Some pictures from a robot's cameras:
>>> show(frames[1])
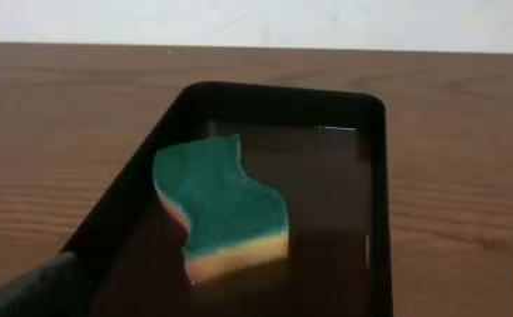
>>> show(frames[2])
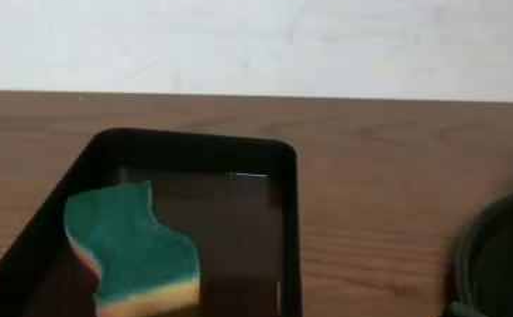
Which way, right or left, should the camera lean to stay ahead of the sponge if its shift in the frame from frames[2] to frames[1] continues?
right
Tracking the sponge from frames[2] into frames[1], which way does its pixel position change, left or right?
right
